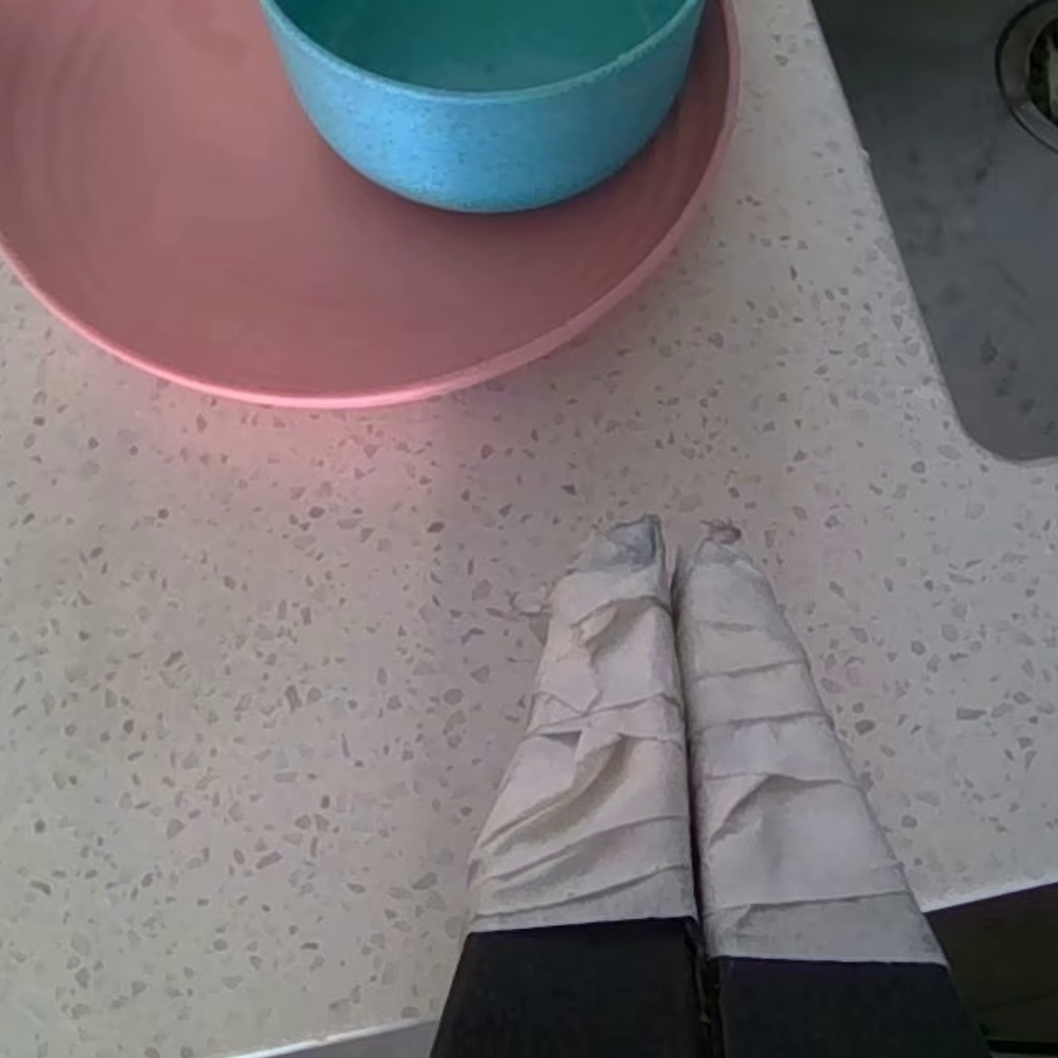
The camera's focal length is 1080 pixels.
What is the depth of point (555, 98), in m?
0.253
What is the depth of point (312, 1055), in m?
0.242
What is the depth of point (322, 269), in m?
0.290
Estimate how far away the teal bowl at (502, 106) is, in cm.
27.6
